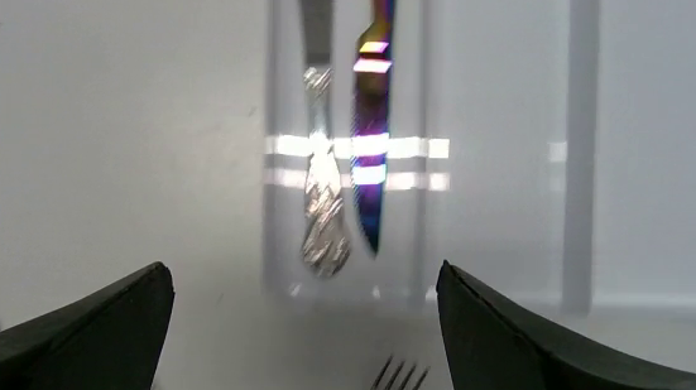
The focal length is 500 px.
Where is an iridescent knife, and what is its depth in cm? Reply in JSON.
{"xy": [373, 62], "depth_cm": 26.6}
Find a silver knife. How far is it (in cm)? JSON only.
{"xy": [326, 245], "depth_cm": 26.7}
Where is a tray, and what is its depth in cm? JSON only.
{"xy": [561, 123], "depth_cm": 26.2}
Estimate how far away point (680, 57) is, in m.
0.258
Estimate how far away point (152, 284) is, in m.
0.132
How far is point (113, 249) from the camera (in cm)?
27.6
